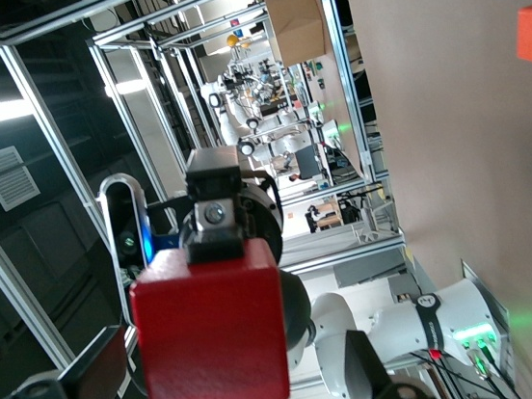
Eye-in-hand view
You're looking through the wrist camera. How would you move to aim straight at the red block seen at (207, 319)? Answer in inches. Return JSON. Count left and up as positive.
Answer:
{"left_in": 0.4, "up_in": 0.6}
